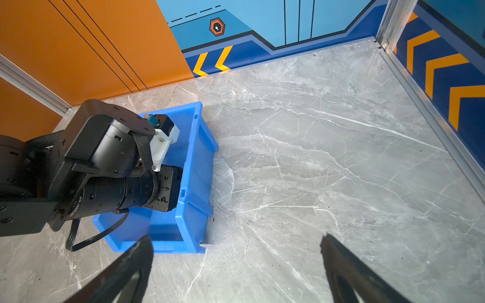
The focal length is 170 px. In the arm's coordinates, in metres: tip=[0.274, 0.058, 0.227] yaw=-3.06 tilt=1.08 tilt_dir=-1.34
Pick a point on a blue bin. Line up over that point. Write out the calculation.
Blue bin: pixel (149, 221)
Where the gripper would land: (272, 258)
Gap right in the image ≈ -0.245 m
Gap up in the image ≈ 0.066 m
Image right, in the arm's axes = (cos(yaw), sin(yaw)) = (cos(-3.06), sin(-3.06)) = (-0.997, -0.082)
Image up, in the arm's axes = (-sin(yaw), cos(yaw)) = (0.082, -0.997)
Move = gap right · image right + gap up · image up = -0.245 · (-0.997, -0.082) + 0.066 · (0.082, -0.997) = (0.250, -0.046) m
Target = tip + move = (0.274, 0.058) + (0.250, -0.046) = (0.524, 0.012) m
Distance to move = √(0.250² + (-0.046)²) = 0.254 m
Lined up already (within 0.02 m)? 0.254 ≥ 0.02, so no
